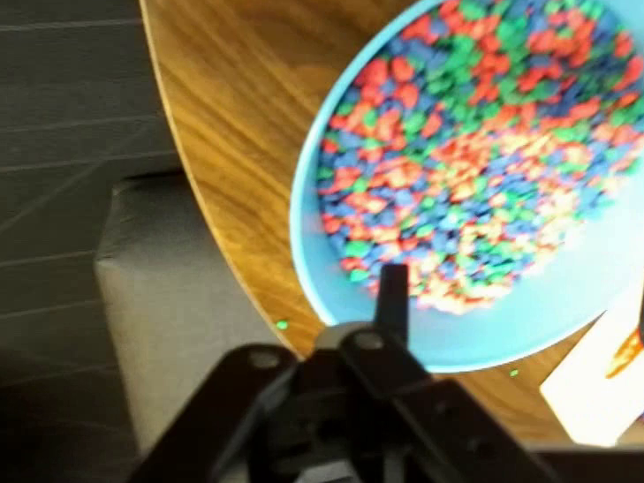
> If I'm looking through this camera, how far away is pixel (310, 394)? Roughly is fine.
12 centimetres
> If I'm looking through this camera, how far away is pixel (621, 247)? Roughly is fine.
34 centimetres
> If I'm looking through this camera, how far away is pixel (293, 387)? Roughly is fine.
11 centimetres
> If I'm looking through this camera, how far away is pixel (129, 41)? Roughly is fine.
126 centimetres
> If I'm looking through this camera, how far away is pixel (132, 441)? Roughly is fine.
183 centimetres
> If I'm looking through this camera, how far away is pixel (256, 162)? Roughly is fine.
28 centimetres
